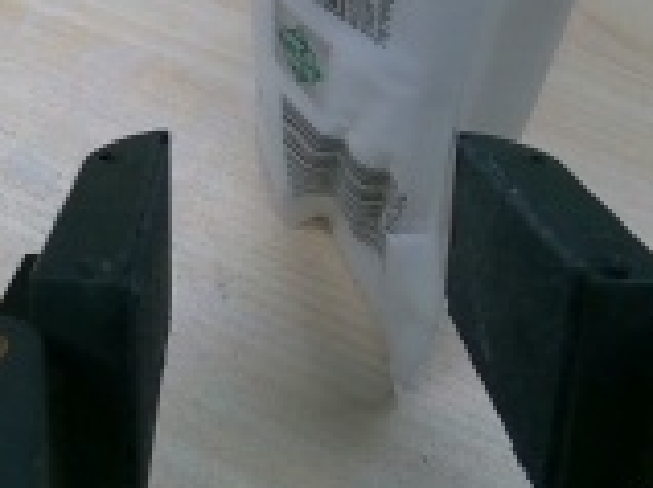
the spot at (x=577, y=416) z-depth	7.9 cm
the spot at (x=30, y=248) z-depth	16.7 cm
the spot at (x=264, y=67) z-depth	13.4 cm
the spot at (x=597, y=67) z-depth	20.2 cm
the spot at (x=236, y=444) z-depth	15.2 cm
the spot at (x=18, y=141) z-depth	18.0 cm
